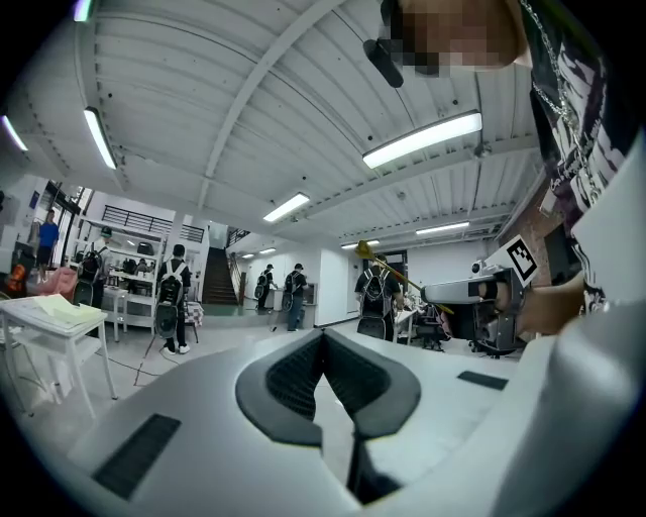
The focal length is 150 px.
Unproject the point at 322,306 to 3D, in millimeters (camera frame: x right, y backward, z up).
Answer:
(63, -4351, -1485)

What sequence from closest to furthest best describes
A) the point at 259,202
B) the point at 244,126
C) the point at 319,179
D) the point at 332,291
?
the point at 244,126 < the point at 319,179 < the point at 259,202 < the point at 332,291

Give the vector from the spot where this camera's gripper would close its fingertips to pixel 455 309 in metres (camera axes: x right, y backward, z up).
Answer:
(0.188, -0.061, -0.024)

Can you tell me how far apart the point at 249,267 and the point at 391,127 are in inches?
287.32

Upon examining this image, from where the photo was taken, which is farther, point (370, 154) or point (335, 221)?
point (335, 221)

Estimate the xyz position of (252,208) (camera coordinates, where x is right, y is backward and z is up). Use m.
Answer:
(-1.575, -3.293, 1.118)

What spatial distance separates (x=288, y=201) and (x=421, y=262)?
15.606 feet

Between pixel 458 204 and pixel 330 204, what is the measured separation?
2702 millimetres

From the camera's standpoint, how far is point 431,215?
120.12 inches

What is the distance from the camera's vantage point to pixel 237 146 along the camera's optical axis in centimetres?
159.7

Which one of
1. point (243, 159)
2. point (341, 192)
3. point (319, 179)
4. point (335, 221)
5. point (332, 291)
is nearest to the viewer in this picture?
point (243, 159)

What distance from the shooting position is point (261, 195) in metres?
2.751

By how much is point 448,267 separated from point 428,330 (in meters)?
3.234

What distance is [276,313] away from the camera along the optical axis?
4.256 metres

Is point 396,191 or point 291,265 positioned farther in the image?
point 291,265

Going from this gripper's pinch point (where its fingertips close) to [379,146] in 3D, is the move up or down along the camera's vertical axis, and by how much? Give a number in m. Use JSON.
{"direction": "up", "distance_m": 1.140}

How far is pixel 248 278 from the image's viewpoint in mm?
6868

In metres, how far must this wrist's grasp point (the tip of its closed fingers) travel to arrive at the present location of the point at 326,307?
4.602

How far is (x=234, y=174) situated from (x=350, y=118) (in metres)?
1.926

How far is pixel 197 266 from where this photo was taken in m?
4.912

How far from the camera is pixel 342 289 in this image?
510.7cm

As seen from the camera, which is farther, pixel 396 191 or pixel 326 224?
pixel 326 224

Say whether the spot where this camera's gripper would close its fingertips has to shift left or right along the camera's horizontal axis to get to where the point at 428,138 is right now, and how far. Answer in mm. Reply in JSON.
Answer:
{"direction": "right", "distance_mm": 969}

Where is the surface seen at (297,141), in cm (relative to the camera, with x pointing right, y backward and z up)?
(-28.1, -158.5, 139.6)

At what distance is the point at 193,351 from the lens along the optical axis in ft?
5.677

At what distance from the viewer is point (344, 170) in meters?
2.048

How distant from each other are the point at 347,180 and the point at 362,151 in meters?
0.602
